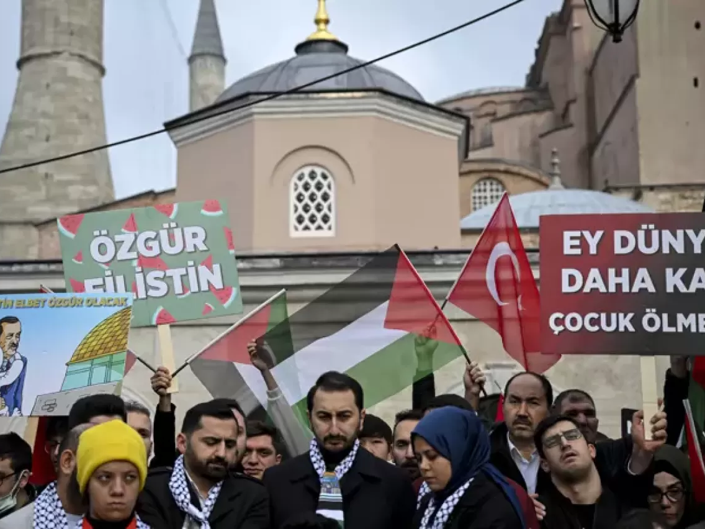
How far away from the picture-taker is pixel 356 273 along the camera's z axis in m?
7.79

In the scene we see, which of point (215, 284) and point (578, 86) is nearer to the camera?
point (215, 284)

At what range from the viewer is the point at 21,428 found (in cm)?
1319

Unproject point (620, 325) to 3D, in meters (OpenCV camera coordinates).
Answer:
(1.51, 0.34, 6.52)

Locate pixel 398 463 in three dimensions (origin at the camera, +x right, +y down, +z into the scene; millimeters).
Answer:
(256, 1103, 6387)

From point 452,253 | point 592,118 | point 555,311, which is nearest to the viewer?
point 555,311

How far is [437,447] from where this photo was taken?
4.74m

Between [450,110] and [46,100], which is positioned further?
[46,100]

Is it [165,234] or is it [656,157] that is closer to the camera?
[165,234]

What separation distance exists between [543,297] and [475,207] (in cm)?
2815

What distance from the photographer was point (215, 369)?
7.22 metres

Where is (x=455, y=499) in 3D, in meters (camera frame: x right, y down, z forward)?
(0.42, 0.96, 4.72)

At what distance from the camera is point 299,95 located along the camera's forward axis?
19.3m

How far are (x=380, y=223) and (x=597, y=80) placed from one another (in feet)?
82.9

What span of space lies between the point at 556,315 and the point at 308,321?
62.4 inches

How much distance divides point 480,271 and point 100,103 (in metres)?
34.0

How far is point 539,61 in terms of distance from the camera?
170 feet

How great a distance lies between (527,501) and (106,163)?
124ft

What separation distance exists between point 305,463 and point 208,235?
2.96 m

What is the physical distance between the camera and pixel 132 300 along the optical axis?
7064mm

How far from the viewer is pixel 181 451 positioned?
545cm

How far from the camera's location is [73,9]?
1489 inches

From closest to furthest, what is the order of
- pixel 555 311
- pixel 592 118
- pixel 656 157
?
pixel 555 311
pixel 656 157
pixel 592 118
